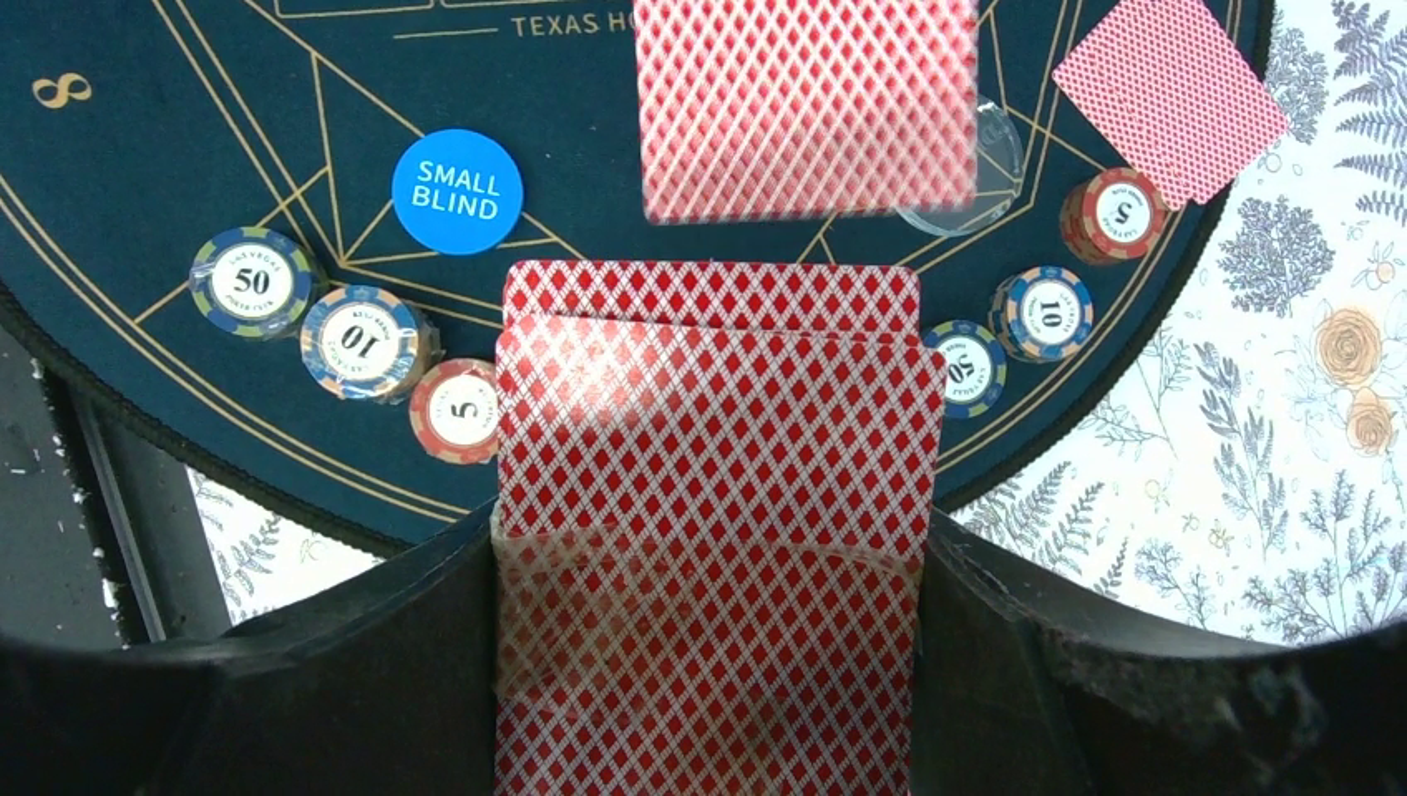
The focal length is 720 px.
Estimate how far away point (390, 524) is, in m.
0.283
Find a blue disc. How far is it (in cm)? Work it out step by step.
Location: (457, 183)
Edges: (392, 192), (521, 192)
Apparent size = 521 − 392 = 129 px
Real size ≈ 5.0 cm
Depth = focal length × real size / apparent size = 720 × 5.0 / 129 = 27.9 cm
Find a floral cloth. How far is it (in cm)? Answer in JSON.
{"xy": [1213, 504], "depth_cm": 33.9}
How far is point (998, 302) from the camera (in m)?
0.311
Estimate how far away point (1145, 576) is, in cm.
33.4
